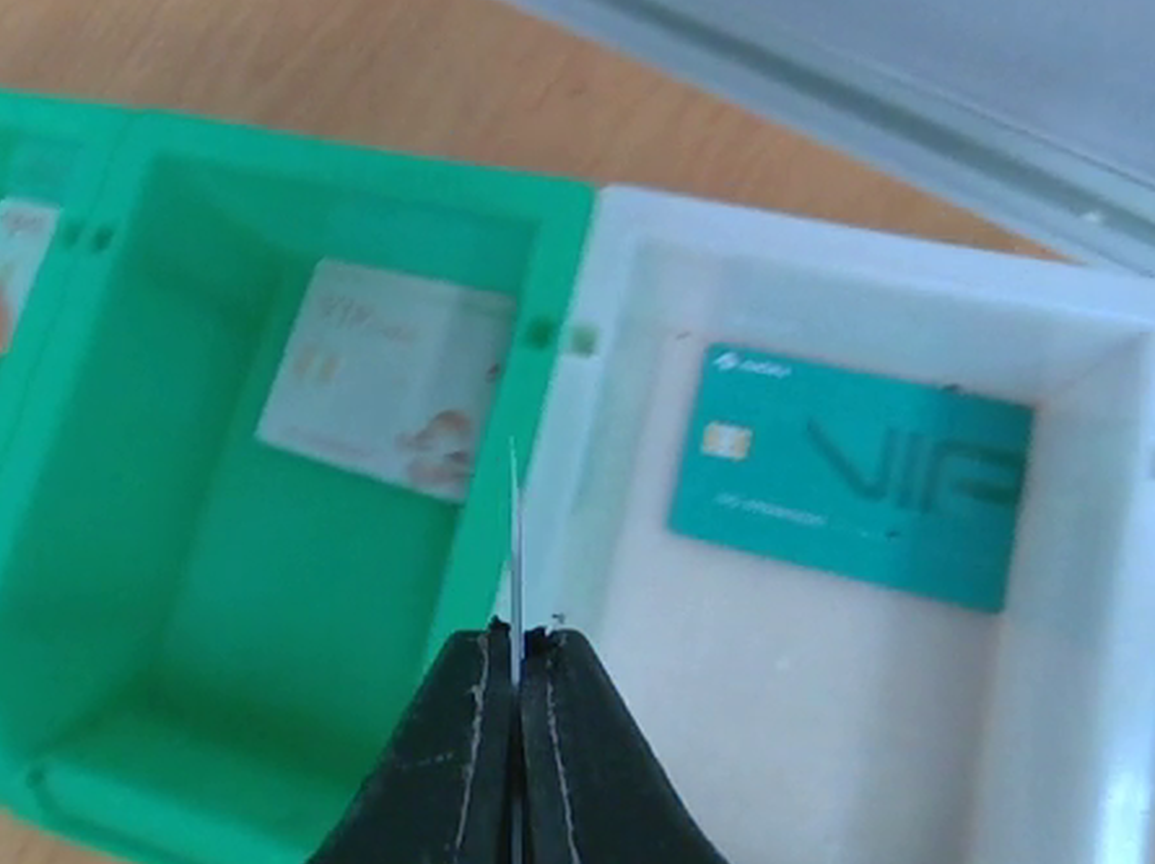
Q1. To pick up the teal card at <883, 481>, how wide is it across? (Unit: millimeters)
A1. 52 mm

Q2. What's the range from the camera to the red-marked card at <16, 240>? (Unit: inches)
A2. 13.5 in

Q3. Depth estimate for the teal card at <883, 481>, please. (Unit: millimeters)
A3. 263 mm

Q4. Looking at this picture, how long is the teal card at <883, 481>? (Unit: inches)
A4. 3.3 in

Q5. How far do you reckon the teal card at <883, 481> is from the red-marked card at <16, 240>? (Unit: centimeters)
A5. 28.4 cm

